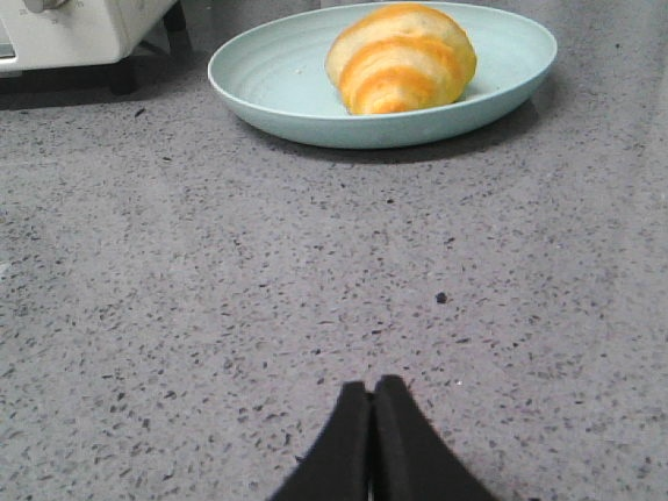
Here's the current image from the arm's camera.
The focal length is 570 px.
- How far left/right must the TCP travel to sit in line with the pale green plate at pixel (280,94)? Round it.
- left 6 cm
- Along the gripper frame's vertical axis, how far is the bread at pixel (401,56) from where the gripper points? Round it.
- up 7 cm
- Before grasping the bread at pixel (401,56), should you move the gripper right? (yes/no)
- yes
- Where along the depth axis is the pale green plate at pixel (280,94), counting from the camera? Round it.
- 35 cm
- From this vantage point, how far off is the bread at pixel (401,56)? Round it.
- 29 cm
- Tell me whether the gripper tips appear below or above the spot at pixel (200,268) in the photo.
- below
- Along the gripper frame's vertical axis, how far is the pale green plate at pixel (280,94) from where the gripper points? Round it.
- up 5 cm
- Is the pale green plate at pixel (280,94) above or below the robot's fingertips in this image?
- above
